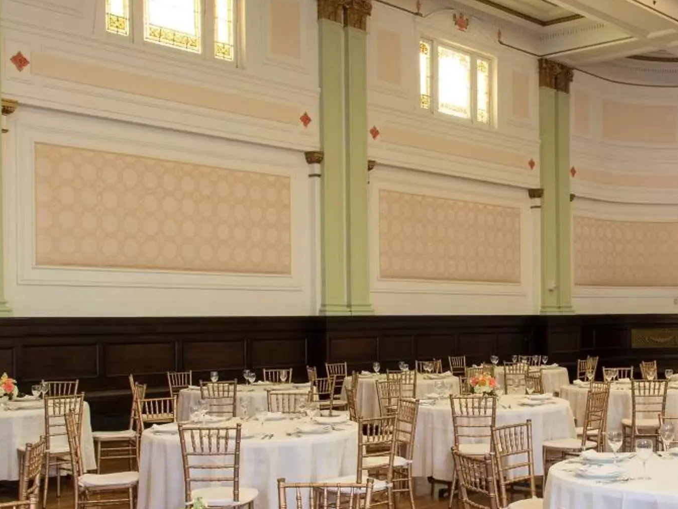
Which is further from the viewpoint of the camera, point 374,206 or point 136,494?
point 374,206

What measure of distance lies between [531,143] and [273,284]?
19.5 ft

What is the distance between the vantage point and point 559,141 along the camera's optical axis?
56.0ft

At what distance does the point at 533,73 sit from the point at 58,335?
9.62 m

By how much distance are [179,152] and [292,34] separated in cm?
243

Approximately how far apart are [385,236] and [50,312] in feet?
17.2

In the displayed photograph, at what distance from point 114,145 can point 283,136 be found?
2.41 meters

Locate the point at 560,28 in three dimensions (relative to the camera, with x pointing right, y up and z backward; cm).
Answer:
(377, 382, -1653)

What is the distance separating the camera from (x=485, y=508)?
16.6 feet

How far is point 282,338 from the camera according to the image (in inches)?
517

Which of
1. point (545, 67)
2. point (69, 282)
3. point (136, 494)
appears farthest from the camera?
point (545, 67)

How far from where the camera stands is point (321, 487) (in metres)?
4.00

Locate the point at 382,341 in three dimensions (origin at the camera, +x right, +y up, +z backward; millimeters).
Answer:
(640, -1260, -14062)

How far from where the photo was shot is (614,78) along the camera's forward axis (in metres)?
18.5

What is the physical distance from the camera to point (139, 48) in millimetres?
11881

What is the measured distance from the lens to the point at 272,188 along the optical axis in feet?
43.2

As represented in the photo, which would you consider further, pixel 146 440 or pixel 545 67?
pixel 545 67

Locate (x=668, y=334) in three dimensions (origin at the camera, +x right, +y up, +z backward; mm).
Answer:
(6458, -1557, -18574)

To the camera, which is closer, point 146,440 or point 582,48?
point 146,440

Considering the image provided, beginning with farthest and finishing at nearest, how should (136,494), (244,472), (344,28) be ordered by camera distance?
1. (344,28)
2. (136,494)
3. (244,472)

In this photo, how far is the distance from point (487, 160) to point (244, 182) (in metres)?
4.76

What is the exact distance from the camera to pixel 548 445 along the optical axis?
26.3ft

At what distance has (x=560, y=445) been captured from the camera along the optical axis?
8.03 metres
